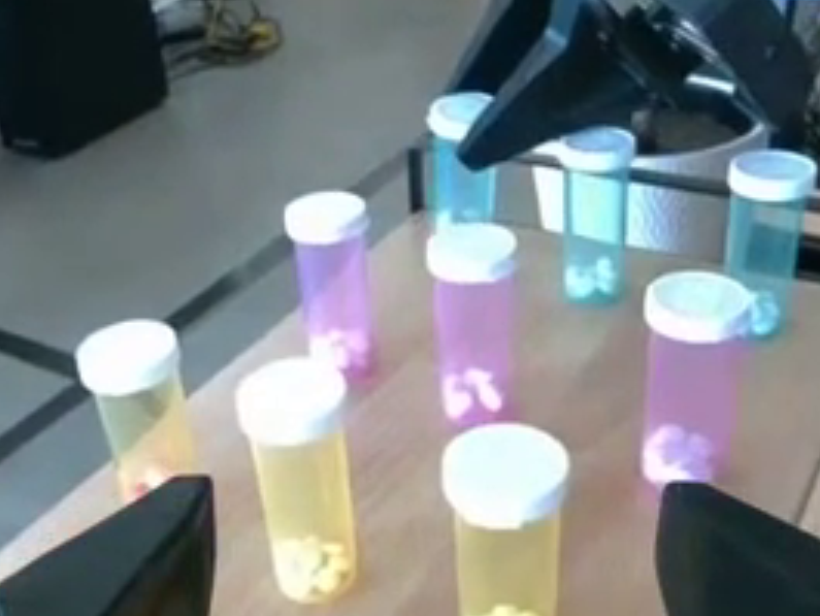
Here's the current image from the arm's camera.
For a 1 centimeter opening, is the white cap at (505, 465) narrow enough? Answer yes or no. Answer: No
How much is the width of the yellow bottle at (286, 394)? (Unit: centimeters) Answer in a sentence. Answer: The physical width of the yellow bottle at (286, 394) comes out to 2.2 centimeters.
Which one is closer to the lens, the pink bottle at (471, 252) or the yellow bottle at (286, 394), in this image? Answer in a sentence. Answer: Comparing the pink bottle at (471, 252) with the yellow bottle at (286, 394), the nearer to the camera is the yellow bottle.
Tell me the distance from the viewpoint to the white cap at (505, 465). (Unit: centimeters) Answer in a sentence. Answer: The white cap at (505, 465) is at a depth of 21.5 centimeters.
